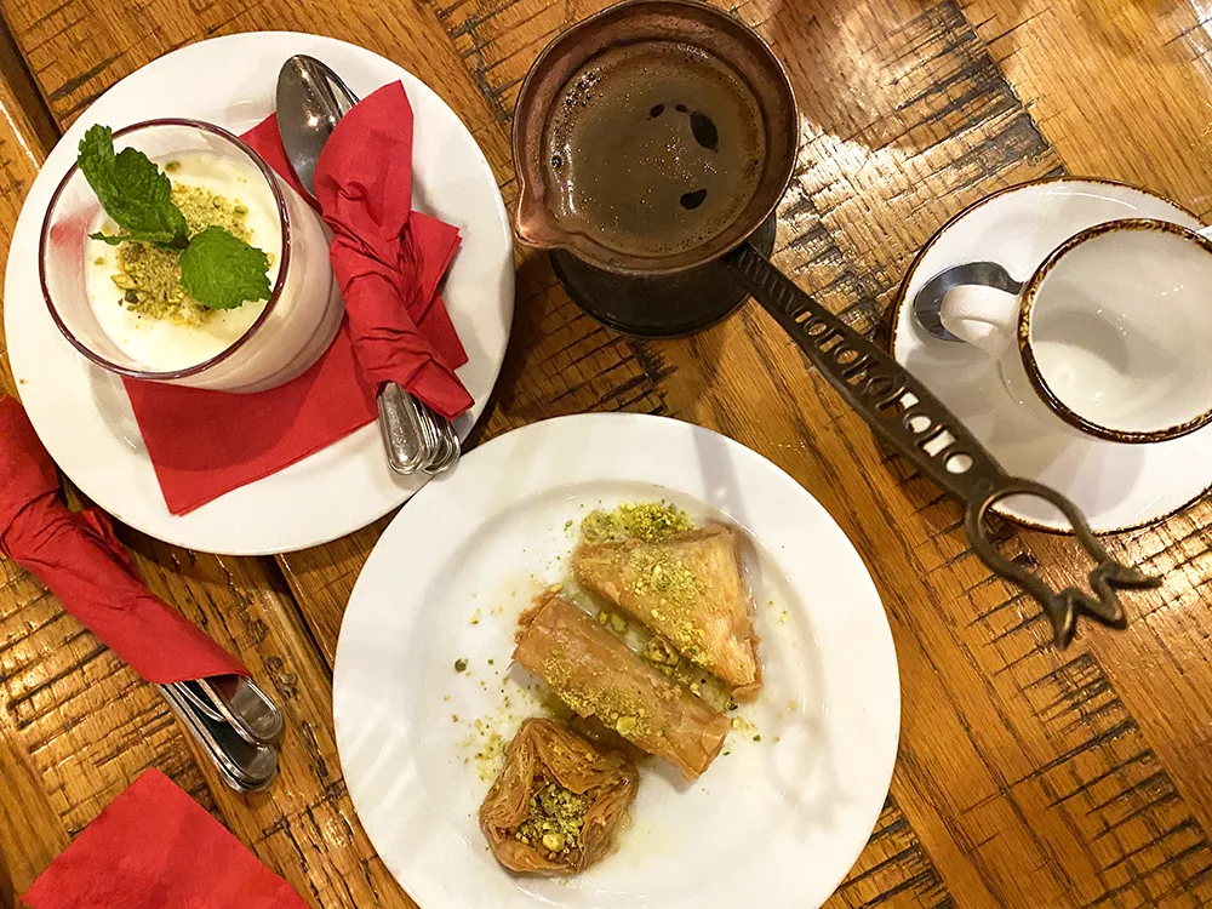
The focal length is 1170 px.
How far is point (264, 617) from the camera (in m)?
0.440
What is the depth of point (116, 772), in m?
0.438
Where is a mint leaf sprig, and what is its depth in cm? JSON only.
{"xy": [166, 226], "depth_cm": 37.3}
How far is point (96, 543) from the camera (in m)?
0.427
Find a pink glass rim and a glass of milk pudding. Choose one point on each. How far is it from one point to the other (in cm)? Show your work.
Pink glass rim: pixel (268, 304), depth ~ 36.6 cm
Glass of milk pudding: pixel (194, 329), depth ~ 38.9 cm
Difference in the image plane ~ 3.2 cm
Depth difference = 38.9 - 36.6 = 2.3 cm
Straight-line distance = sqrt(difference in the image plane**2 + depth difference**2) = sqrt(3.2**2 + 2.3**2) = 3.9 cm
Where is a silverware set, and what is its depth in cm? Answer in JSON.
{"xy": [302, 146], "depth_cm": 40.1}
